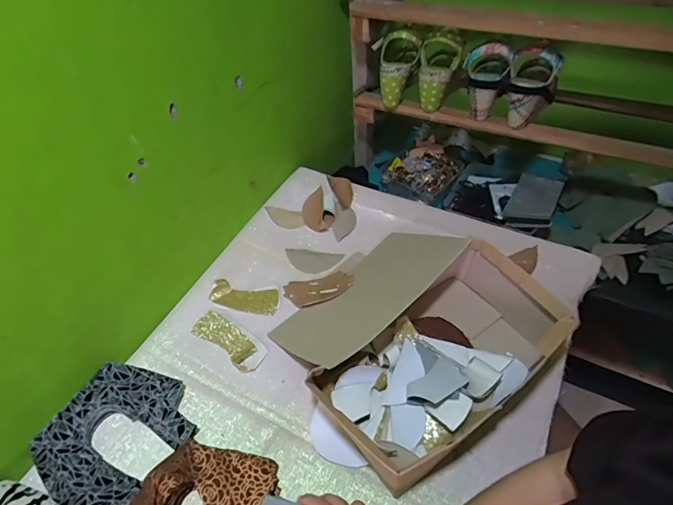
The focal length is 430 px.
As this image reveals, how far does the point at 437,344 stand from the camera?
68.5 centimetres

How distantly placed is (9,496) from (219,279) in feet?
1.34

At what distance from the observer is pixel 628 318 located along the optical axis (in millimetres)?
936

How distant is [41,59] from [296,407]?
21.23 inches

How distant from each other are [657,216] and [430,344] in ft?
2.19

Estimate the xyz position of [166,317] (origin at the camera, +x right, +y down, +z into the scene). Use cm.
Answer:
(-30.5, 11.5, 75.1)

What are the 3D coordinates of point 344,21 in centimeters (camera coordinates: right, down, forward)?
(1.5, -51.6, 96.7)

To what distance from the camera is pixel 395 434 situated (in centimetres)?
58.1

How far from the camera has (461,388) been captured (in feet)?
1.96

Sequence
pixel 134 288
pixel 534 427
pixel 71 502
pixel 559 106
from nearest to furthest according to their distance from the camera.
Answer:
pixel 71 502
pixel 534 427
pixel 134 288
pixel 559 106

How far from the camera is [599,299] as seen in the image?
90.9 centimetres

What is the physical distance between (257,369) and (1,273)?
0.37m

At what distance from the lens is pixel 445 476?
57.2 cm

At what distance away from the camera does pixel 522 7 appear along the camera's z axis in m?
0.87

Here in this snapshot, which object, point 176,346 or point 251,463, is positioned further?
point 176,346

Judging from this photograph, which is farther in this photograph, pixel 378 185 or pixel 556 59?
pixel 378 185

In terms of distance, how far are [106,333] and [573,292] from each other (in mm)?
773

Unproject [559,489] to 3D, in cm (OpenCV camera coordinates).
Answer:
(18.4, 19.7, 37.2)

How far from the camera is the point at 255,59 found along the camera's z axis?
79.6 centimetres

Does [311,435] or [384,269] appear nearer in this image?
[311,435]

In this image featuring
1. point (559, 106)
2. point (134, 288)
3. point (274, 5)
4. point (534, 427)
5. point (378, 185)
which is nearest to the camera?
point (534, 427)

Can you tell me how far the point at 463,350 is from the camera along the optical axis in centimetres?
67.3

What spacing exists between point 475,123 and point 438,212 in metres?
0.21
